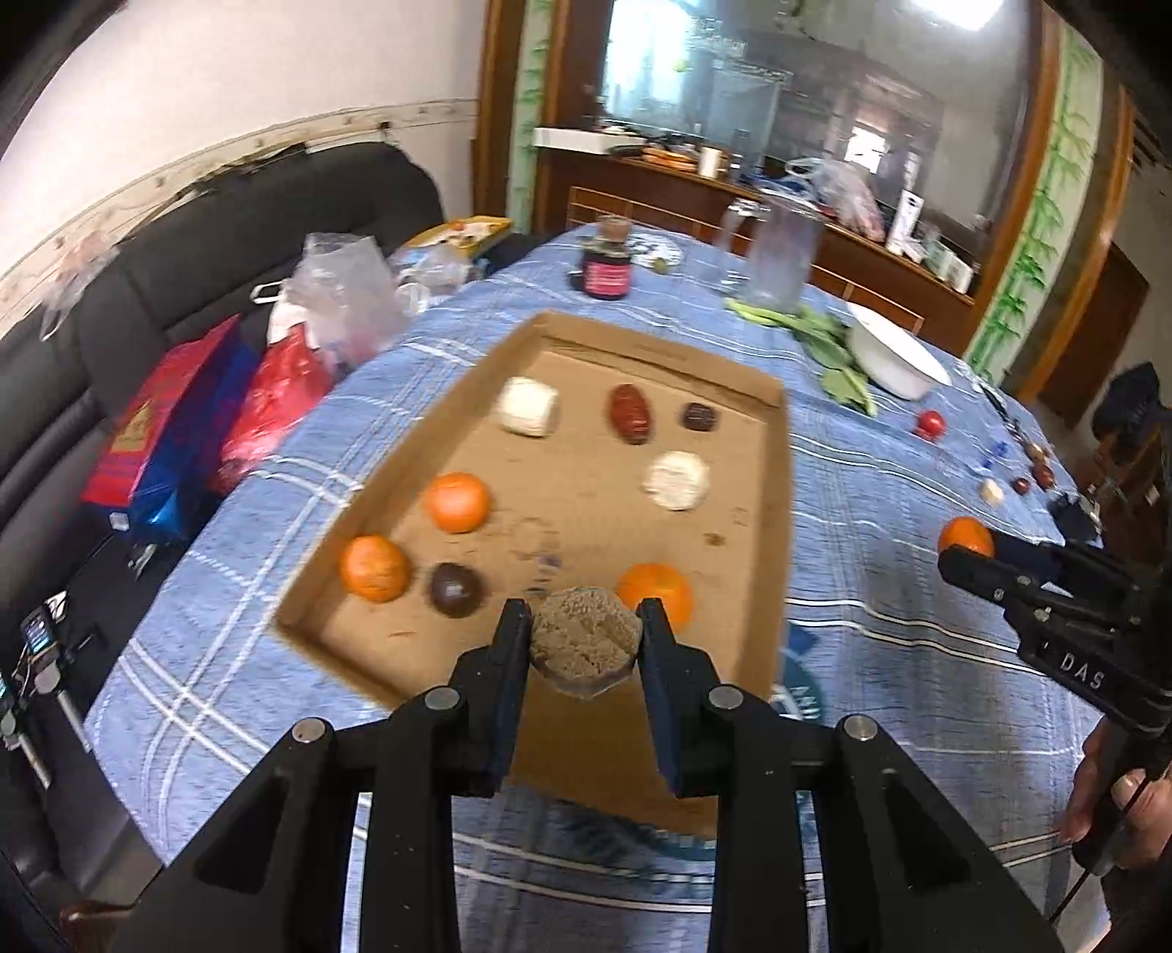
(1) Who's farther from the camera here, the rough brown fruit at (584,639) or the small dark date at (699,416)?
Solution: The small dark date
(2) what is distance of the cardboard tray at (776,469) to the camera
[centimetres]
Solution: 27.3 centimetres
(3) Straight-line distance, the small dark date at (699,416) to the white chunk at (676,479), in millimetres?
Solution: 81 millimetres
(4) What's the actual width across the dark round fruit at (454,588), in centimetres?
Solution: 2.7 centimetres
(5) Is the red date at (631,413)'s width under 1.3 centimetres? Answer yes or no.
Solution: No
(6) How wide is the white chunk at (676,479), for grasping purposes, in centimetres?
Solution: 3.7 centimetres
